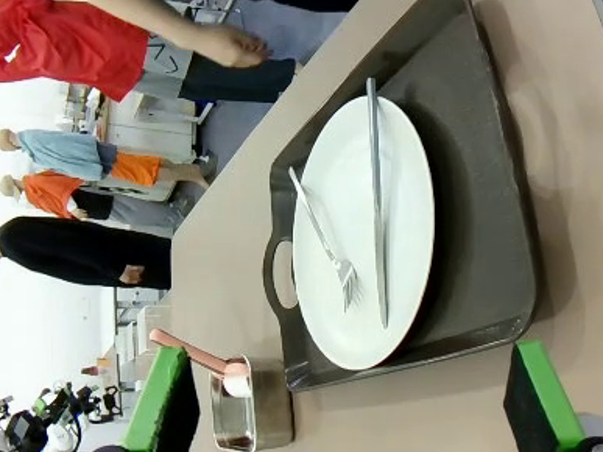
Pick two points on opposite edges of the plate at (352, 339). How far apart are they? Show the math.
Physical size ≈ 25.2 cm
Opposite edges: (363, 97), (363, 368)
Size in the image = 368 - 97 = 271 px
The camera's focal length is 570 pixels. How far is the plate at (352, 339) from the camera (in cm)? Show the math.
Distance from the camera = focal length * physical size / size in the image = 570 * 25.2 / 271 = 53.0 cm
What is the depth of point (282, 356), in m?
0.71
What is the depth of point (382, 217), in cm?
50.0
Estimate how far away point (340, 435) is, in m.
0.57
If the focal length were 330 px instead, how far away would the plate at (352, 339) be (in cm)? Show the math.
Distance from the camera = focal length * physical size / size in the image = 330 * 25.2 / 271 = 30.7 cm
